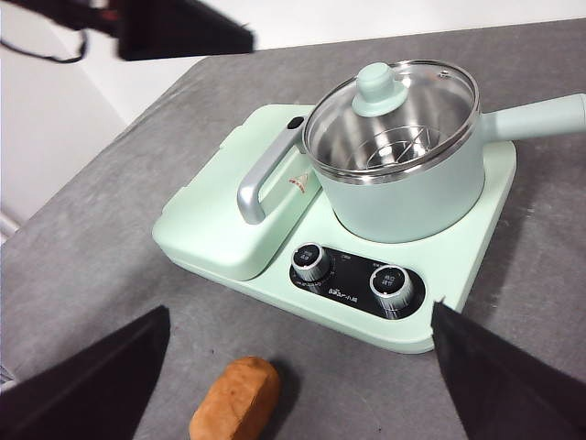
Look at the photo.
Question: Scanning the photo from top to bottom, which of the side handle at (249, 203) or the lid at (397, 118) would you reach first?
Answer: the lid

Question: Would shifting the side handle a little to the left in the picture bring it closer to the lid there?
Answer: no

Question: If the arm adds an item to the right end of the row formed by the lid and the side handle, which one does it go next to, the lid or the side handle?
Answer: the lid

Question: If a level laser beam moves upward across the image from its bottom, which of the side handle or the lid does it cross first?
Answer: the side handle

